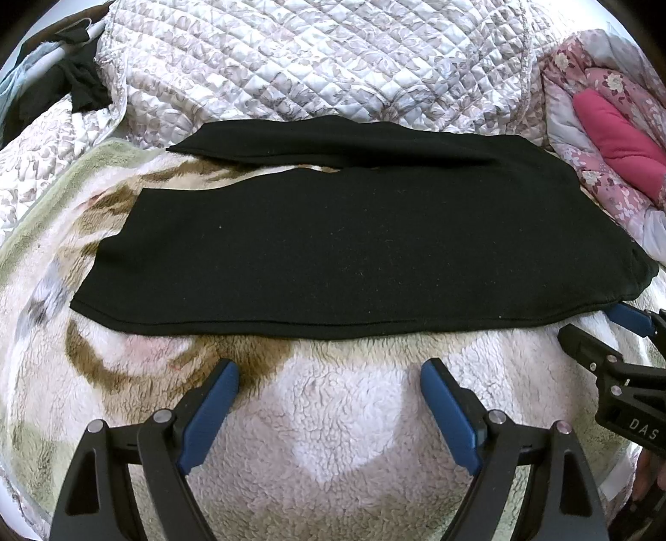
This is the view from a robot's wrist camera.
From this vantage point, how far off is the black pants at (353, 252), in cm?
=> 16 cm
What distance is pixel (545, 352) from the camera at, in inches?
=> 4 in
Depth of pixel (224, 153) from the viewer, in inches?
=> 10 in
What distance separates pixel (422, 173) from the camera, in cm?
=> 24 cm
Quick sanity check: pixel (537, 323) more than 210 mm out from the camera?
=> No
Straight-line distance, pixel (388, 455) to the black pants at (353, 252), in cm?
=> 11 cm
